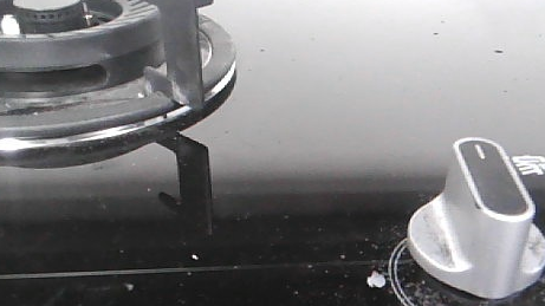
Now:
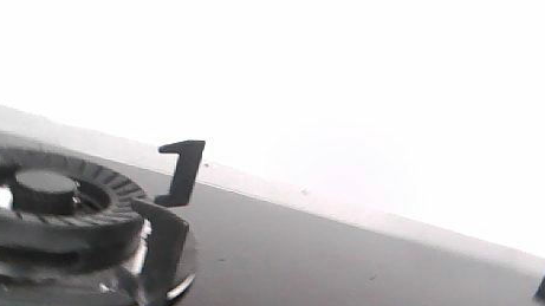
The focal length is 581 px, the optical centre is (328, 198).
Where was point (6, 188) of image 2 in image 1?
[10, 17]
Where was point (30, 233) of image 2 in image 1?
[41, 52]
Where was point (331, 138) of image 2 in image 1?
out of view
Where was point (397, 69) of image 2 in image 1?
out of view
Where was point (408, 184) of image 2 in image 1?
out of view
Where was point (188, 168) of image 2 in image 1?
out of view
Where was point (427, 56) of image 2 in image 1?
out of view
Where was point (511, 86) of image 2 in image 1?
out of view
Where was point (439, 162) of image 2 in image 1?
out of view
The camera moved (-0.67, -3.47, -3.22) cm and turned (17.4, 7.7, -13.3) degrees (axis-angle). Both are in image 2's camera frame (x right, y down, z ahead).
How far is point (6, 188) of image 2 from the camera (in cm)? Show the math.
In image 1: (10, 17)
Lens distortion: small
Corrected for the turn = (10, 17) rotated by (-17.4, -7.7, 13.3) degrees = (-41, 114)
Parallax in y = 114 − 188 = -74 px
Pixels from centre = 114 − 198 = -84 px
Depth = (focal length × move down − pixels from centre × move ahead) ÷ parallax = (581 × (-3.47) − (-84) × (-3.22)) ÷ (-74) = (-2016.07 − 270.48) ÷ (-74) = -2286.55 ÷ (-74) = 30.9 cm
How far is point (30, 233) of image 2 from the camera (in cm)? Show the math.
In image 1: (41, 52)
Lens distortion: small
Corrected for the turn = (41, 52) rotated by (-17.4, -7.7, 13.3) degrees = (-23, 154)
Parallax in y = 154 − 233 = -79 px
Pixels from centre = 154 − 198 = -44 px
Depth = (focal length × move down − pixels from centre × move ahead) ÷ parallax = (581 × (-3.47) − (-44) × (-3.22)) ÷ (-79) = (-2016.07 − 141.68) ÷ (-79) = -2157.75 ÷ (-79) = 27.3 cm
